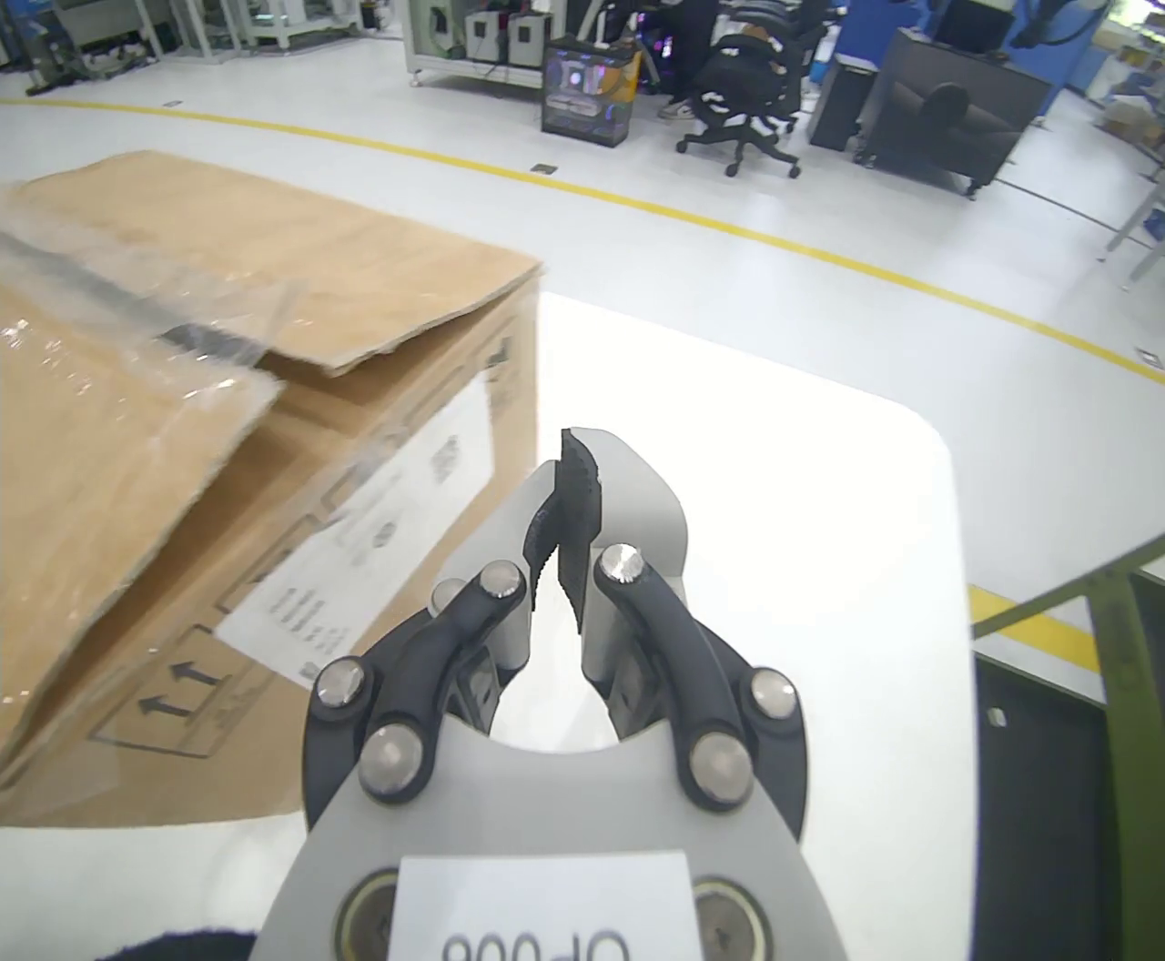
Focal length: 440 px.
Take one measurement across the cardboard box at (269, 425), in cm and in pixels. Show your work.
Real size ≈ 30.4 cm
Opposite edges: (269, 181), (269, 813)
Size in the image = 813 - 181 = 632 px
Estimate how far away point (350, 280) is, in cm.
16.9
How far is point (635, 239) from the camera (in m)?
1.762
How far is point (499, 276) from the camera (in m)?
0.180
